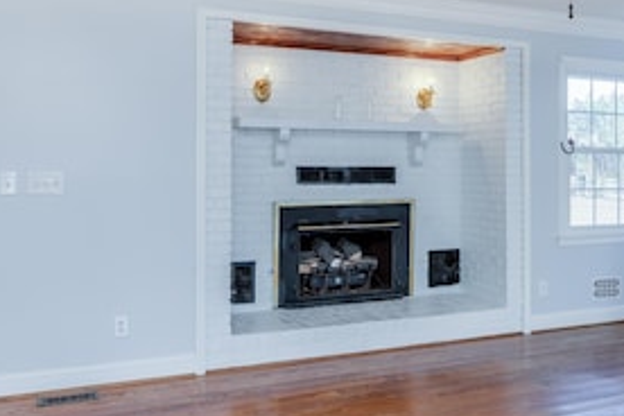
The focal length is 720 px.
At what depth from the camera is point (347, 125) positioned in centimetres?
517

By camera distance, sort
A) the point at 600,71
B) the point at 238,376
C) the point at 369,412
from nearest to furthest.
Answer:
1. the point at 369,412
2. the point at 238,376
3. the point at 600,71

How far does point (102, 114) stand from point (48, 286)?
0.97 m

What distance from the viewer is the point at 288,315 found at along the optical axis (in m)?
5.13

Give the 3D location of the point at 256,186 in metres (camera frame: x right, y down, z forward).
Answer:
(-0.38, -0.17, 5.35)

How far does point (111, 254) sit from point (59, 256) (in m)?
0.26

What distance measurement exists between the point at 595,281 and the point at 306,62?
2.81 meters

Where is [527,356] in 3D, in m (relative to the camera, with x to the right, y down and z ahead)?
(1.42, 0.97, 4.59)

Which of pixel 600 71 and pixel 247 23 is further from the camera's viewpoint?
pixel 600 71

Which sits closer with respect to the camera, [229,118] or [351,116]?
[229,118]

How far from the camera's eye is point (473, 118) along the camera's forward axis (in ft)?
18.2

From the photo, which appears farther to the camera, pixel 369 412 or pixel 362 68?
pixel 362 68

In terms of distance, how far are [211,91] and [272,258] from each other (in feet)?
4.93

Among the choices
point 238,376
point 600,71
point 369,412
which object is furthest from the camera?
point 600,71

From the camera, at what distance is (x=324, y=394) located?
400 cm

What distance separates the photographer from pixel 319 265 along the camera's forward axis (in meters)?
5.49

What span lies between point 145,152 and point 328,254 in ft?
5.88

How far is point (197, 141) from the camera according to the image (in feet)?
14.2

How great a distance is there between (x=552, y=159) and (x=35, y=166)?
344 cm

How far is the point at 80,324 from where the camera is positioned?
422 cm

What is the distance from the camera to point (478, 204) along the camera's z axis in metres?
5.51

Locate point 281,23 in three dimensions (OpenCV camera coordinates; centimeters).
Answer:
(-17, -115, 449)

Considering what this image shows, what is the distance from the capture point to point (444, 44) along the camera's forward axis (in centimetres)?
512
